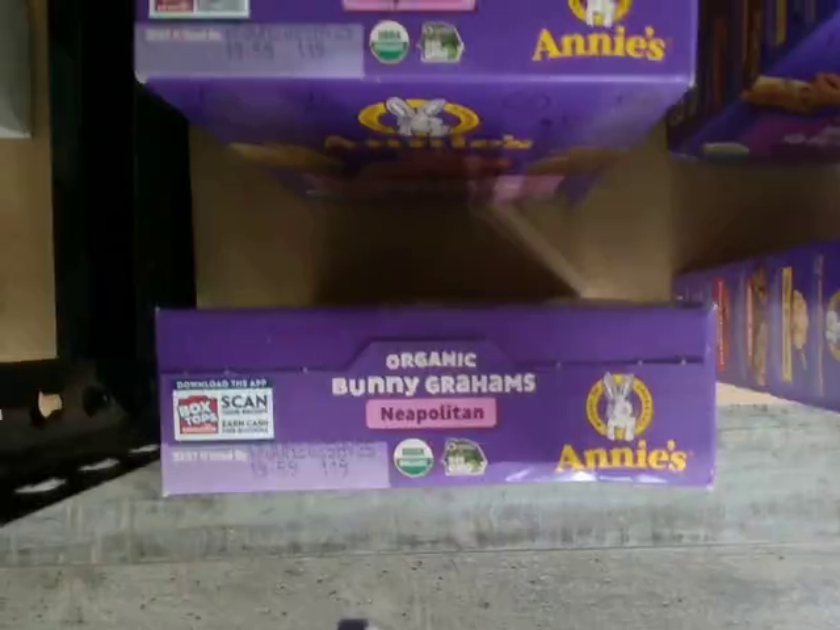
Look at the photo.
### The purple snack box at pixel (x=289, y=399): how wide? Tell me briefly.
The purple snack box at pixel (x=289, y=399): about 1.7 inches.

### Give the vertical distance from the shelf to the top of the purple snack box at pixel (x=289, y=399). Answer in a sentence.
Its top is 10.9 inches up.

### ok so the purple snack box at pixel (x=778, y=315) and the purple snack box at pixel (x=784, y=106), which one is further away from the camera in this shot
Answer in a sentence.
The purple snack box at pixel (x=784, y=106) is the more distant one.

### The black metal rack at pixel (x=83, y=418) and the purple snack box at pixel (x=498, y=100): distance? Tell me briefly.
~7.7 inches

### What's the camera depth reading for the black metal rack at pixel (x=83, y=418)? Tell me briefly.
Maybe 11.7 inches.

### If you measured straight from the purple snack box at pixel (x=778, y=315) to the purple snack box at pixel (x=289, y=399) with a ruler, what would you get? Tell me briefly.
Best guess: 6.2 inches.

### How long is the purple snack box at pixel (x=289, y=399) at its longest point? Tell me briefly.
5.3 inches, roughly.

